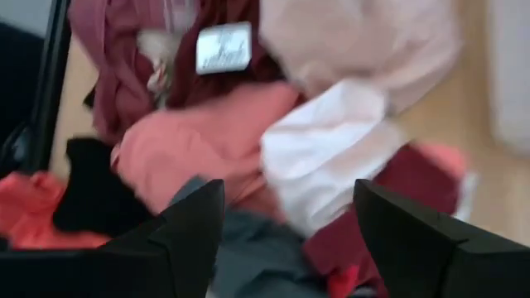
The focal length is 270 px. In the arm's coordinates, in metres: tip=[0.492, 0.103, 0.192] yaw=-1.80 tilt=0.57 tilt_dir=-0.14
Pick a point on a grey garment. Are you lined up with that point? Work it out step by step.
Grey garment: at (263, 270)
Going straight down, the gripper lands at: (285, 200)
Gap right in the image: about -0.016 m
Gap up in the image: about -0.047 m
Image right, in the arm's axes = (cos(yaw), sin(yaw)) = (cos(-1.80), sin(-1.80)) = (-0.227, -0.974)
Image up, in the arm's axes = (-sin(yaw), cos(yaw)) = (0.974, -0.227)
Move = gap right * image right + gap up * image up = -0.016 * (-0.227, -0.974) + (-0.047) * (0.974, -0.227) = (-0.042, 0.026) m
Goal = tip + move = (0.492, 0.103) + (-0.042, 0.026) = (0.450, 0.129) m
Length of the move = sqrt((-0.042)^2 + 0.026^2) = 0.049 m
Lined up (within 0.02 m)? 0.049 >= 0.02, so no
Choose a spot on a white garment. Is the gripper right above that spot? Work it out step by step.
White garment: at (332, 144)
Going straight down, the gripper lands at: (285, 200)
Gap right in the image: about 0.036 m
Gap up in the image: about 0.041 m
Image right, in the arm's axes = (cos(yaw), sin(yaw)) = (cos(-1.80), sin(-1.80)) = (-0.227, -0.974)
Image up, in the arm's axes = (-sin(yaw), cos(yaw)) = (0.974, -0.227)
Move = gap right * image right + gap up * image up = 0.036 * (-0.227, -0.974) + 0.041 * (0.974, -0.227) = (0.032, -0.044) m
Goal = tip + move = (0.492, 0.103) + (0.032, -0.044) = (0.524, 0.059) m
Length of the move = sqrt(0.032^2 + (-0.044)^2) = 0.054 m
Lined up (within 0.02 m)? 0.054 >= 0.02, so no
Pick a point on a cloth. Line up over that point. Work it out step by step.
Cloth: at (344, 45)
Going straight down, the gripper lands at: (285, 200)
Gap right in the image: about 0.057 m
Gap up in the image: about 0.141 m
Image right, in the arm's axes = (cos(yaw), sin(yaw)) = (cos(-1.80), sin(-1.80)) = (-0.227, -0.974)
Image up, in the arm's axes = (-sin(yaw), cos(yaw)) = (0.974, -0.227)
Move = gap right * image right + gap up * image up = 0.057 * (-0.227, -0.974) + 0.141 * (0.974, -0.227) = (0.124, -0.088) m
Goal = tip + move = (0.492, 0.103) + (0.124, -0.088) = (0.616, 0.015) m
Length of the move = sqrt(0.124^2 + (-0.088)^2) = 0.152 m
Already lined up (within 0.02 m)? 0.152 >= 0.02, so no
